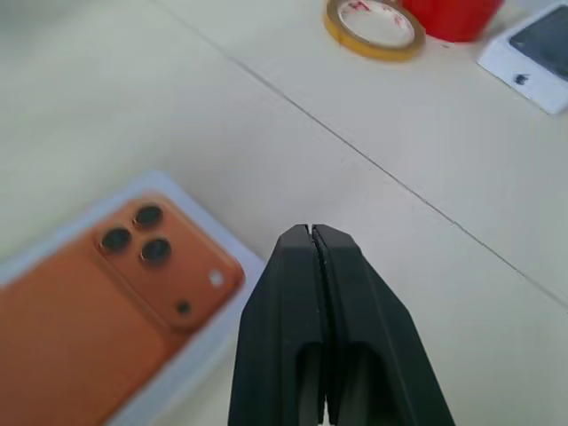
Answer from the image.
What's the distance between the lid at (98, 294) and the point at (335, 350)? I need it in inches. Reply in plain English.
Roughly 5.7 inches.

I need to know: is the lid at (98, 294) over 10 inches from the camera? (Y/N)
N.

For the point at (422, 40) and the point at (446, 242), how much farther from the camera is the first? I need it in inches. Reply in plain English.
Around 5.2 inches deeper.

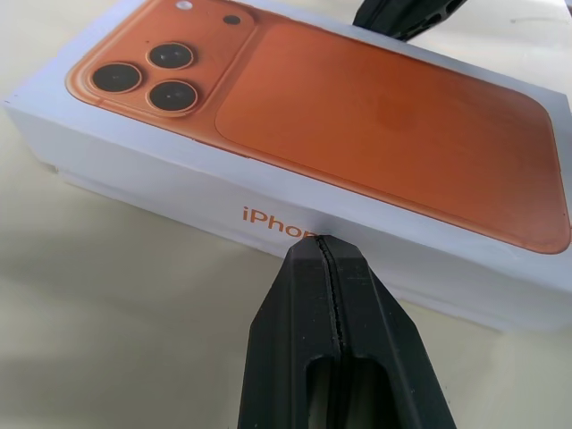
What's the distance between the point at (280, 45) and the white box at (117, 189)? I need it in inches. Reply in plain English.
Roughly 2.9 inches.

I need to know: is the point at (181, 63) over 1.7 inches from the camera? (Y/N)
Y.

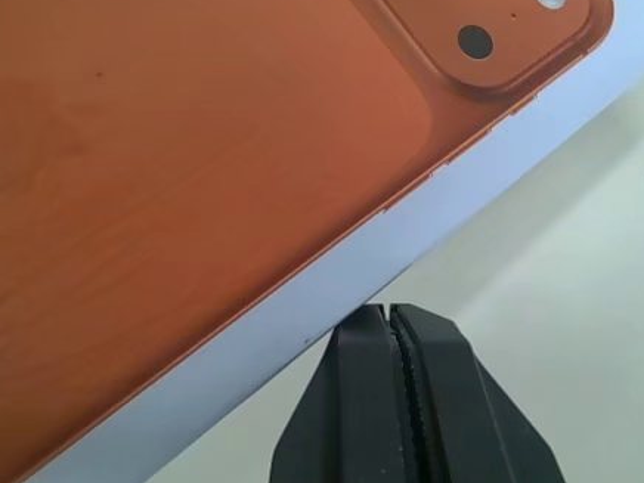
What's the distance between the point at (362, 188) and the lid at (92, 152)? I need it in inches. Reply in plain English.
Roughly 1.8 inches.

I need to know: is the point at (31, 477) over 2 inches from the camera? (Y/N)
Y.

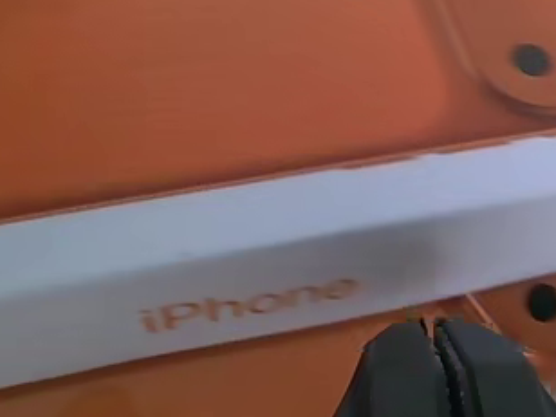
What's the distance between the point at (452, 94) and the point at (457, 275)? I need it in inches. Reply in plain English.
Roughly 1.1 inches.

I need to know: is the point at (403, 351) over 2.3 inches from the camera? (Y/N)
Y.

